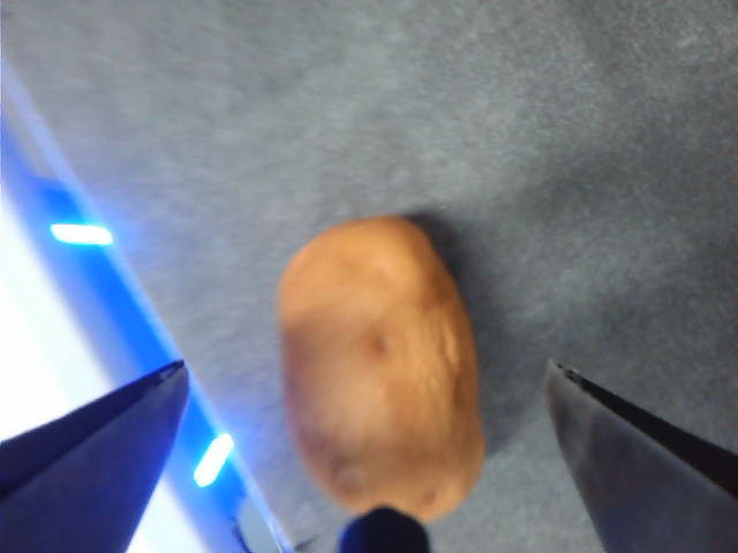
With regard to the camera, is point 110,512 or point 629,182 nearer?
point 110,512

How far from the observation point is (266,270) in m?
0.19

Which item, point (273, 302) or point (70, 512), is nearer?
point (70, 512)

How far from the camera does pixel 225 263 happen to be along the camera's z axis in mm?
189

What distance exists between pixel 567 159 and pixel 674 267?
0.05m

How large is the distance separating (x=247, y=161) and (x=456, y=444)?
11.7 centimetres

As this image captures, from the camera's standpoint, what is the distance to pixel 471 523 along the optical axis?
197 millimetres

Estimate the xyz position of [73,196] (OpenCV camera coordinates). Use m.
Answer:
(-0.111, -0.029, 0.190)

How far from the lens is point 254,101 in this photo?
181mm

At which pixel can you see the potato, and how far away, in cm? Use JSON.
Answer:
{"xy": [381, 363], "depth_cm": 14.0}

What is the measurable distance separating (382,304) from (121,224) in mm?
109

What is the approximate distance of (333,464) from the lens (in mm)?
145

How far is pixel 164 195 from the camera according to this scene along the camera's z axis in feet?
0.61

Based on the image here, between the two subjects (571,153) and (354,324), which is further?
(571,153)

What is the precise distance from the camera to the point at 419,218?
183 mm

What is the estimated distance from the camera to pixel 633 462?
0.08 metres

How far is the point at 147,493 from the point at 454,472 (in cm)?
9.9

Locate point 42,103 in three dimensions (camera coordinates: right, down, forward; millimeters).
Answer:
(-120, -61, 186)
